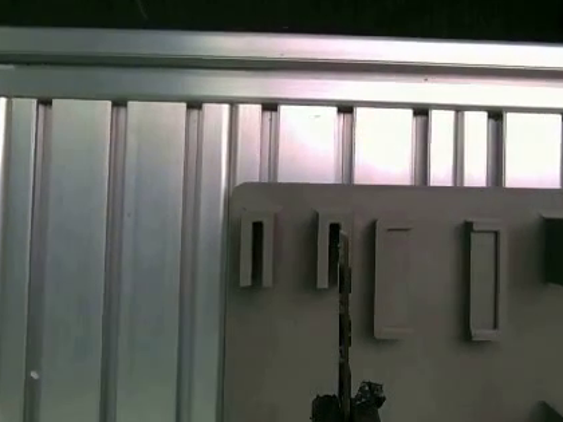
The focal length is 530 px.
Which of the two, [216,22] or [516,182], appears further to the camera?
[216,22]

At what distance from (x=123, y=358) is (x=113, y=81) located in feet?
0.472

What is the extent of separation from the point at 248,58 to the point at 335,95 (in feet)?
0.161

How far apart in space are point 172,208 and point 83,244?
1.94 inches

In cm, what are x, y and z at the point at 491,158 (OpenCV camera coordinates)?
(11.0, -2.7, 27.3)

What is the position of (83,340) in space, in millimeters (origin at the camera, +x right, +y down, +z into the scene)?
(-101, 67, 280)

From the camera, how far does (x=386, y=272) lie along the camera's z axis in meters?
0.258

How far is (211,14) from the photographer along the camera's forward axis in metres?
1.024

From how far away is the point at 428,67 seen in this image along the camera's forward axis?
0.273m

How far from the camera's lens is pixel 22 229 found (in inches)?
11.04

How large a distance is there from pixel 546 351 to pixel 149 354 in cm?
20.3

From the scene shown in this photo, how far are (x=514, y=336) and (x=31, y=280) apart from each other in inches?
9.83

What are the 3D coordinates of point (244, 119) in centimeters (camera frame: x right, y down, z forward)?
(-1.9, -4.7, 27.6)

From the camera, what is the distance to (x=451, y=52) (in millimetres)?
271

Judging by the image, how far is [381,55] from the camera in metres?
0.272

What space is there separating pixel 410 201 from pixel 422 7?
0.867 metres

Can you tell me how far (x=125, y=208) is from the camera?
27.9 cm

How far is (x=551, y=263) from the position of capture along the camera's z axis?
0.845 feet

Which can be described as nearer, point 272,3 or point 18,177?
point 18,177

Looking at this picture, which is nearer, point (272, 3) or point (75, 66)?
point (75, 66)

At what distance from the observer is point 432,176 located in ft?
0.892
